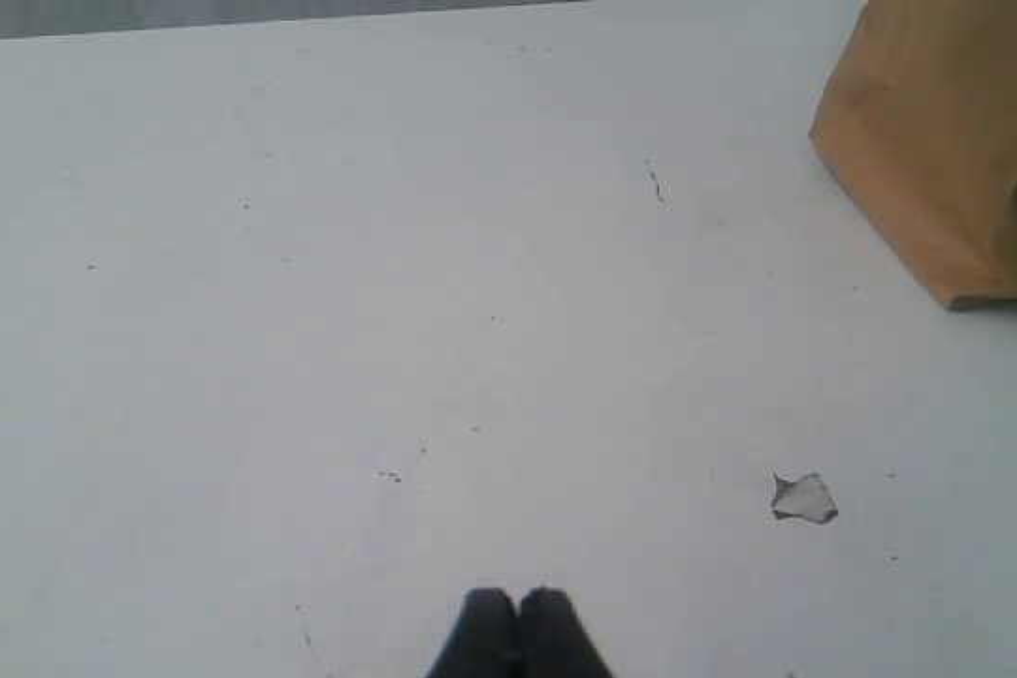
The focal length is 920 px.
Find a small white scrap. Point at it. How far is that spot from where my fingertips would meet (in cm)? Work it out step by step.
Where the fingertips would meet: at (516, 657), depth ≈ 12.0 cm
Small white scrap: at (807, 498), depth ≈ 28.9 cm
Ahead = object depth − fingertip depth = 28.9 − 12.0 = 16.9 cm
Right of the fingertips ≈ 9.3 cm
Down from the fingertips ≈ -0.5 cm
Distance = √(ahead² + right² + down²) = √(16.9² + 9.3² + (-0.5)²) = 19.3 cm
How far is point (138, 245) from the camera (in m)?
0.426
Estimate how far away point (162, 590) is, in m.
0.272
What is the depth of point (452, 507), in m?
0.292
